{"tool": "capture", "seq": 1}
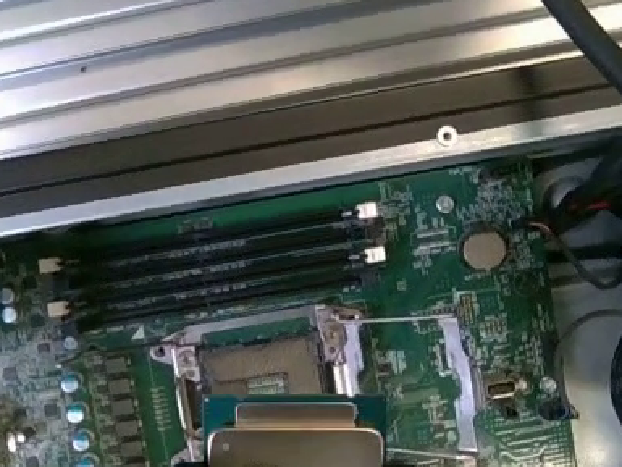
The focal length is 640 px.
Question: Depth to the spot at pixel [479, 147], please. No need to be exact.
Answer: About 6in.

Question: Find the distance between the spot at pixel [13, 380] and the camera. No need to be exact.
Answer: About 12in.

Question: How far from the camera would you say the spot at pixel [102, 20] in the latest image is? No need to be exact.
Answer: About 13in.

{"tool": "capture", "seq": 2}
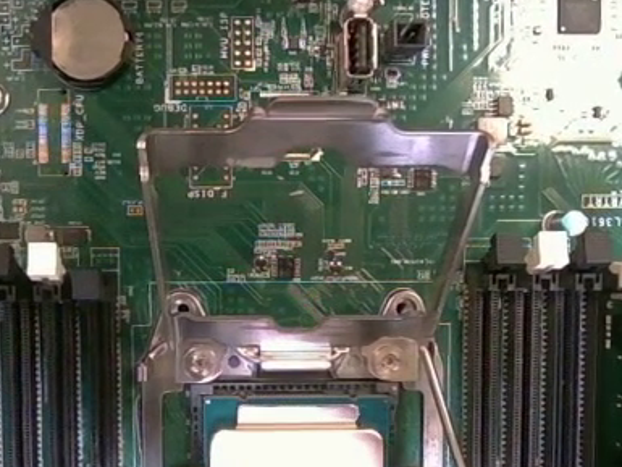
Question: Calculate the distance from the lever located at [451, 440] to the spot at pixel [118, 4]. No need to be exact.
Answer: About 5in.

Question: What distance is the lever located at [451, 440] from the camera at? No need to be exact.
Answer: About 6in.

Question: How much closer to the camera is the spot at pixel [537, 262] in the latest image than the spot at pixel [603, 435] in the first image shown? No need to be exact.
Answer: 7in.

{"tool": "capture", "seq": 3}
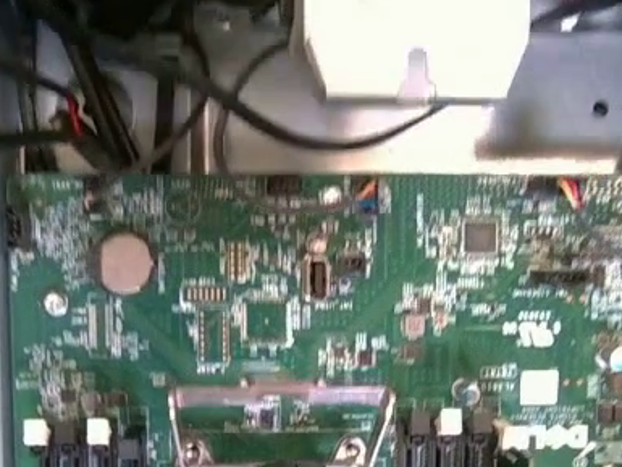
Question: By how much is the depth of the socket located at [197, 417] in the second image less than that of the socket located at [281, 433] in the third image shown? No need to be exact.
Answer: 3in.

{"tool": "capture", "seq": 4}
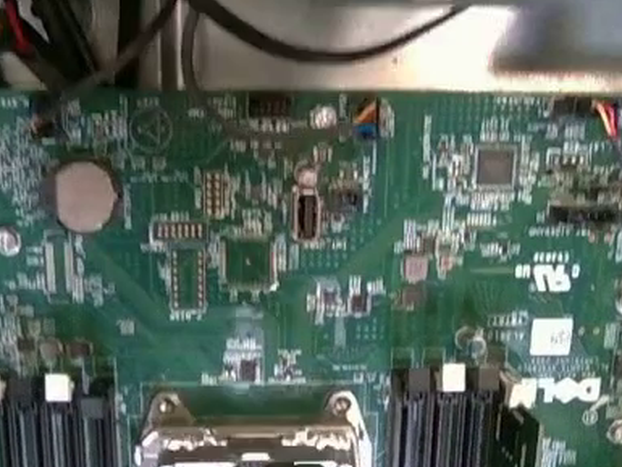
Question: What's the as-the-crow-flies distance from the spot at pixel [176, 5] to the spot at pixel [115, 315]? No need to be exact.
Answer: About 4in.

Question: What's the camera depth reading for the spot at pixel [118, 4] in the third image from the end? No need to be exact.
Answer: About 6in.

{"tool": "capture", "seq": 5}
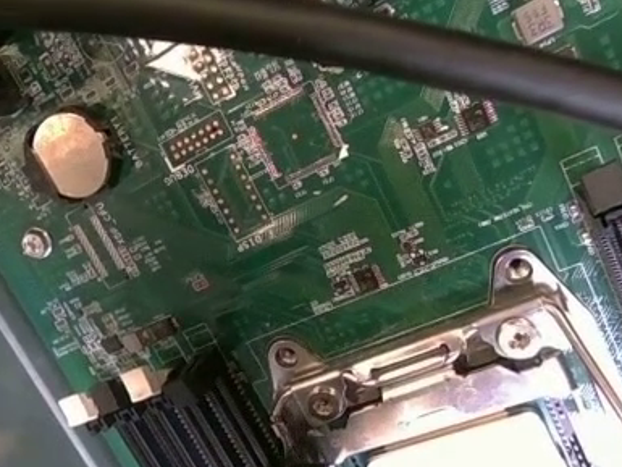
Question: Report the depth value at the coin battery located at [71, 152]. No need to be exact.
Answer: About 6in.

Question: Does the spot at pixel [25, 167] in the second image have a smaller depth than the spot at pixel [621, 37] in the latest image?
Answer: No.

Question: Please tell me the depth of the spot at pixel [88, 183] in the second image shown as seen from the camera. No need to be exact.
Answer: About 6in.

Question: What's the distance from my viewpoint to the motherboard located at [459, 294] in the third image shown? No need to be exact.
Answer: About 9in.

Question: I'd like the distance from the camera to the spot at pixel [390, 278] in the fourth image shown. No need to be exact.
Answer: About 8in.

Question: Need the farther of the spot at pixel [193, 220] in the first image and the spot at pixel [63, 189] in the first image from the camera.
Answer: The spot at pixel [193, 220] in the first image.

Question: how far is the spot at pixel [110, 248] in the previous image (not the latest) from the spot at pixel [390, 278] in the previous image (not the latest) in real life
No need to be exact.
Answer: About 3in.

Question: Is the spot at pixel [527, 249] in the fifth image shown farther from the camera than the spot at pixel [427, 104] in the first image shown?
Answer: No.

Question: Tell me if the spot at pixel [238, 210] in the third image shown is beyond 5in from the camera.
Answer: Yes.

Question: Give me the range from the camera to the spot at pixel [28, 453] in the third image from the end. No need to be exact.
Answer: About 8in.

